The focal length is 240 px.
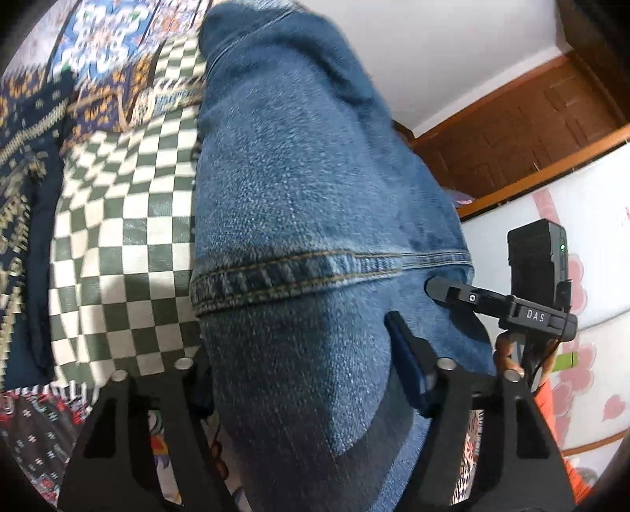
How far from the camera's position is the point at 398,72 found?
1.229 meters

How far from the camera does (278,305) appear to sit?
0.075m

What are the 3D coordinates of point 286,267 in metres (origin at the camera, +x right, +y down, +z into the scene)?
(-0.009, 0.004, 0.075)

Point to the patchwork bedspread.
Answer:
(118,221)

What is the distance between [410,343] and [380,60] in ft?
5.507

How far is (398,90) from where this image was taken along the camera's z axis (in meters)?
1.423

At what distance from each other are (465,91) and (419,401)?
228.0 centimetres

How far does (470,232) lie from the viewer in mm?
1064

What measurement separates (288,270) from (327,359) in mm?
31

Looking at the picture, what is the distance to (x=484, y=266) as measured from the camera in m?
1.006

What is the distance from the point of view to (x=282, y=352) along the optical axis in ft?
0.238

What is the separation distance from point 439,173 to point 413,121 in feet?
1.820

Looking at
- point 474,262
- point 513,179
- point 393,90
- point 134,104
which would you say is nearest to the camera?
point 134,104

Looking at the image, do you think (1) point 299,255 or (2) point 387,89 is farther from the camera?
(2) point 387,89

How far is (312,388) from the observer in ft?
0.223

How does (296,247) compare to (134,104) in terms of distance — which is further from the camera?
(134,104)

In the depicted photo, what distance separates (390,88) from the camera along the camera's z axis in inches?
55.00

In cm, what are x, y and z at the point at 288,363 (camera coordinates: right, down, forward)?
(-0.9, 3.5, 7.1)
